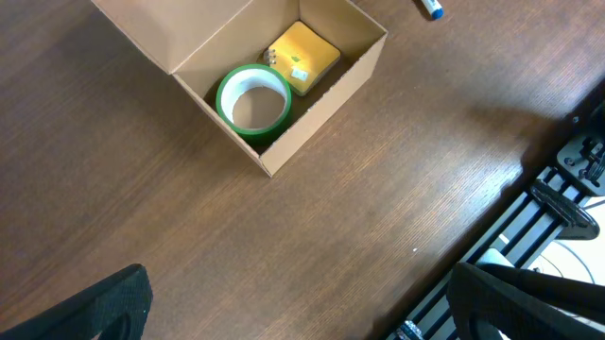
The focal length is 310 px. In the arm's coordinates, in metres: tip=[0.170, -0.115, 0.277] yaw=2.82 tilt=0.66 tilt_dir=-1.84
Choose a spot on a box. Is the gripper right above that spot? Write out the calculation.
Box: at (202, 37)
Going straight down, the gripper lands at: (310, 244)
Offset right in the image ≈ -0.116 m
Offset up in the image ≈ 0.218 m
Image right, in the arm's axes = (cos(yaw), sin(yaw)) = (cos(2.82), sin(2.82)) = (-0.949, 0.316)
Image up, in the arm's axes = (-sin(yaw), cos(yaw)) = (-0.316, -0.949)
Move = offset right * image right + offset up * image up = -0.116 * (-0.949, 0.316) + 0.218 * (-0.316, -0.949) = (0.041, -0.244) m
Target = tip + move = (0.170, -0.115) + (0.041, -0.244) = (0.211, -0.359) m
Distance to move = sqrt(0.041^2 + (-0.244)^2) = 0.247 m
Lined up (within 0.02 m)? 0.247 >= 0.02, so no
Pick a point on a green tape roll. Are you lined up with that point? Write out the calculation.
Green tape roll: at (252, 76)
Going straight down, the gripper lands at: (310, 244)
Offset right in the image ≈ -0.074 m
Offset up in the image ≈ 0.206 m
Image right, in the arm's axes = (cos(yaw), sin(yaw)) = (cos(2.82), sin(2.82)) = (-0.949, 0.316)
Image up, in the arm's axes = (-sin(yaw), cos(yaw)) = (-0.316, -0.949)
Move = offset right * image right + offset up * image up = -0.074 * (-0.949, 0.316) + 0.206 * (-0.316, -0.949) = (0.005, -0.219) m
Target = tip + move = (0.170, -0.115) + (0.005, -0.219) = (0.175, -0.334) m
Distance to move = sqrt(0.005^2 + (-0.219)^2) = 0.219 m
Lined up (within 0.02 m)? 0.219 >= 0.02, so no
